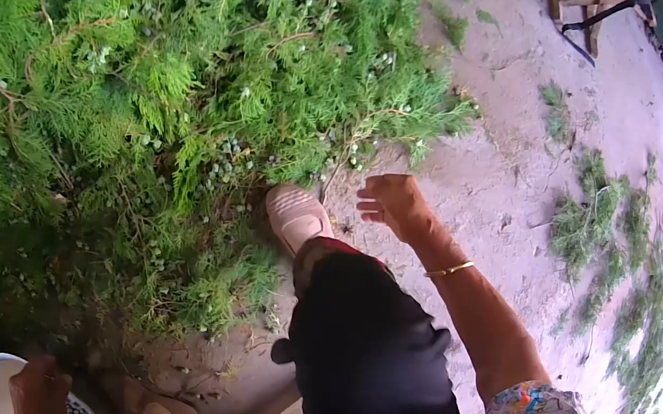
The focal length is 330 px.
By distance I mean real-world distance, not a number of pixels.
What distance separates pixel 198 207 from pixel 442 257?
44.1cm

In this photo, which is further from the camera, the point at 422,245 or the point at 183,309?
the point at 183,309

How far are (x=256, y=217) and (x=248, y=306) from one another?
0.582ft

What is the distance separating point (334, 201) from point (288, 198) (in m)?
0.101

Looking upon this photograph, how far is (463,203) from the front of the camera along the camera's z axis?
2.236ft

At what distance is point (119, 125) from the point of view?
44.8 centimetres

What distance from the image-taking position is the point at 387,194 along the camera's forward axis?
0.443 meters

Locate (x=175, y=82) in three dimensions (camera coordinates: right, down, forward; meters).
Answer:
(-0.252, -0.203, 0.470)

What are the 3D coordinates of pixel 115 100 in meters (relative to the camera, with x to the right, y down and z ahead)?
(-0.330, -0.164, 0.412)

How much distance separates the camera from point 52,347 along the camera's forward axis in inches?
20.81

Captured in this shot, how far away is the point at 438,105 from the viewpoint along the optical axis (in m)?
0.671

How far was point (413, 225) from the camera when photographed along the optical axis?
40.5cm

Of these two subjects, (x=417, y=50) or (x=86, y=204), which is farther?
(x=417, y=50)

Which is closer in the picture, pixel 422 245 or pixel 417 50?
pixel 422 245

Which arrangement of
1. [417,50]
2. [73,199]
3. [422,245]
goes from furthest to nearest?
1. [417,50]
2. [73,199]
3. [422,245]

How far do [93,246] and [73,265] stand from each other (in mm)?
79

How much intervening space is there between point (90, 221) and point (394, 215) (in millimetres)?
568

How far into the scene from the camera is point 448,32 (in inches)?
26.94

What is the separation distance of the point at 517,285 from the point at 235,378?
2.236ft

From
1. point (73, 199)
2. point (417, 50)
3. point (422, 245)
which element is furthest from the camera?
point (417, 50)

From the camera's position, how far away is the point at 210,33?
1.576ft

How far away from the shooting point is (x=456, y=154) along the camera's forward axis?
68.0 cm

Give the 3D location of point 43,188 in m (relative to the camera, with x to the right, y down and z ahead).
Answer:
(-0.567, -0.026, 0.472)
